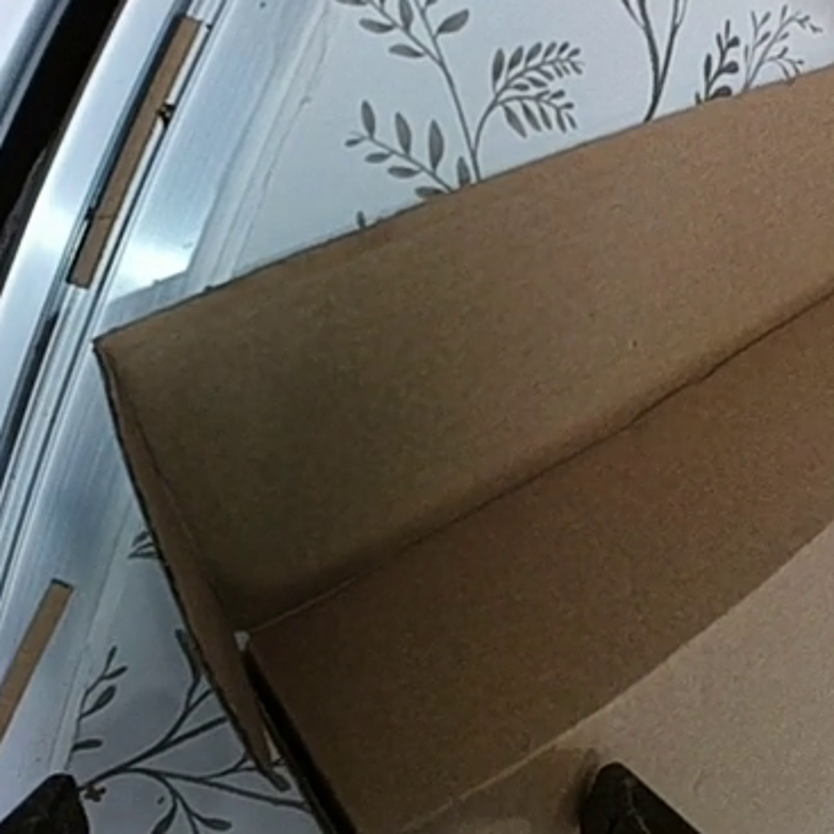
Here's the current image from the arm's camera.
1. Would the small tan strip at (57,596) survive a crop that discards everything to the right of the gripper?
yes
2. Which side should I shove the small tan strip at (57,596) from, right or left, so it slides out of the frame across the closer side edge?
right
